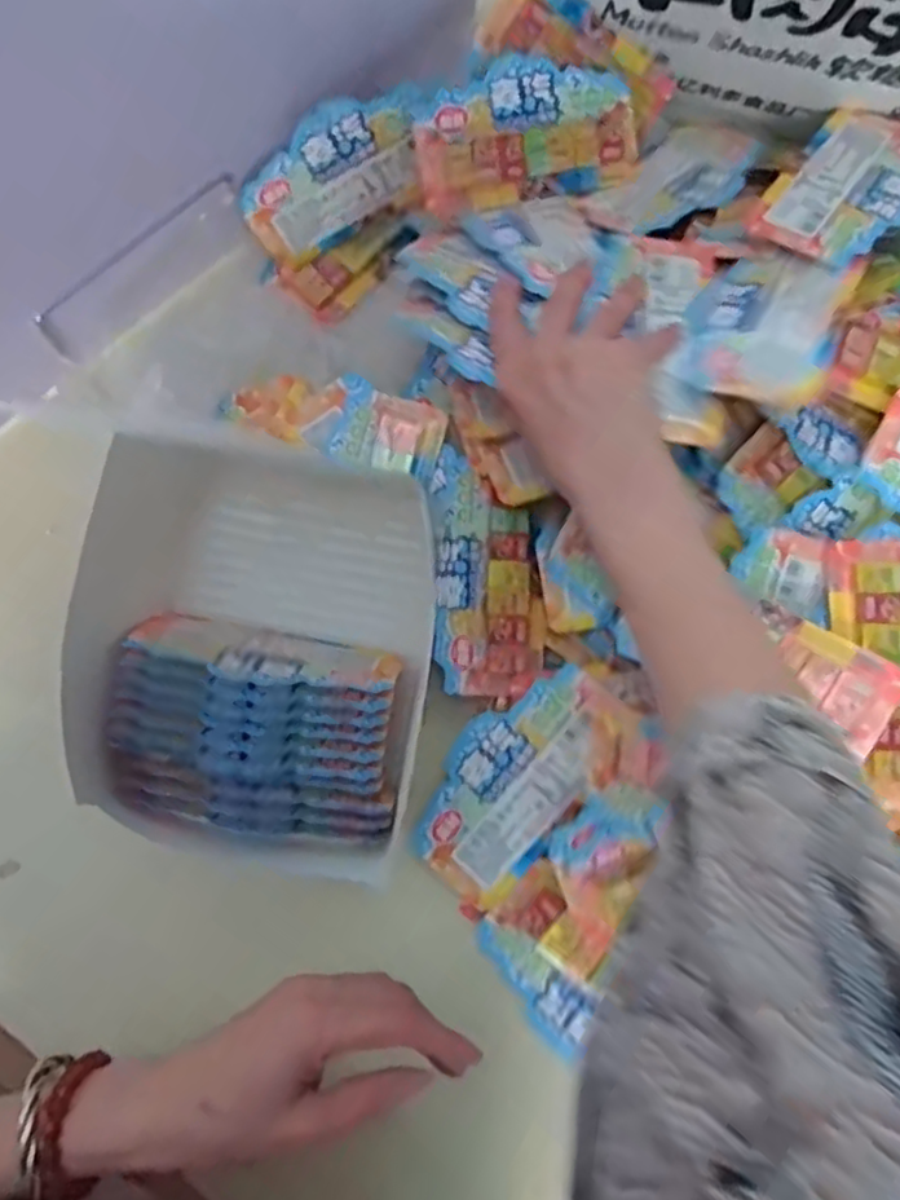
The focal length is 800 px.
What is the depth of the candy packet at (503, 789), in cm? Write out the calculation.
Edges: (589, 677), (431, 869)
Physical span: about 14.5 cm
Span in the image = sqrt((589 - 431)^2 + (869 - 677)^2) = 249 px
Distance from the camera = focal length * physical span / span in the image = 800 * 14.5 / 249 = 46.6 cm
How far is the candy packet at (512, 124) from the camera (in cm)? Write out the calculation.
Edges: (413, 155), (629, 93)
Physical span: about 13.6 cm
Span in the image = sqrt((629 - 413)^2 + (155 - 93)^2) = 225 px
Distance from the camera = focal length * physical span / span in the image = 800 * 13.6 / 225 = 48.4 cm
